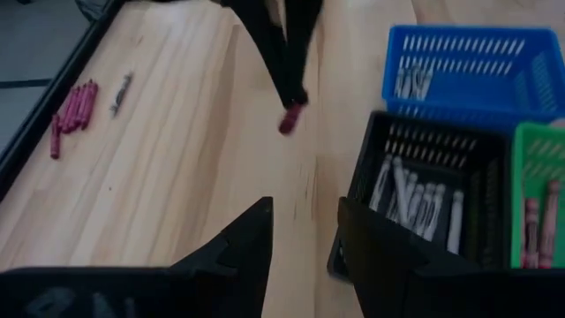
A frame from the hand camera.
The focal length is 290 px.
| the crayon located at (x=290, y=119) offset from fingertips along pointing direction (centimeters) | 6.5 |
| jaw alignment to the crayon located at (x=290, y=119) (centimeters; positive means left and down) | (+0.7, -2.2) |
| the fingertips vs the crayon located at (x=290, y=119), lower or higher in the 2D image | lower |
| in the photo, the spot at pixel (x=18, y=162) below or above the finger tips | above |
